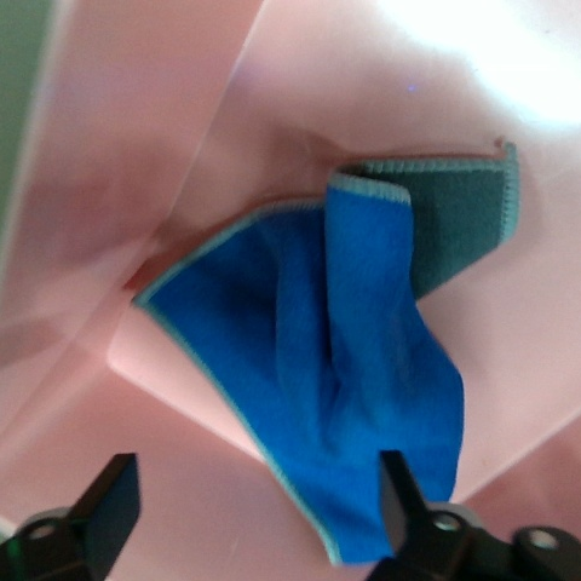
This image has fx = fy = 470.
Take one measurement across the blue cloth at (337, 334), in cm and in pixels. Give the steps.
Real span ≈ 16.8 cm
Opposite edges: (249, 217), (452, 485)
Span in the image = sqrt((452 - 249)^2 + (485 - 217)^2) = 336 px
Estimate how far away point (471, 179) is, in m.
0.18
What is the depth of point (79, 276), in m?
0.19
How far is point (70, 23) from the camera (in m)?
0.10
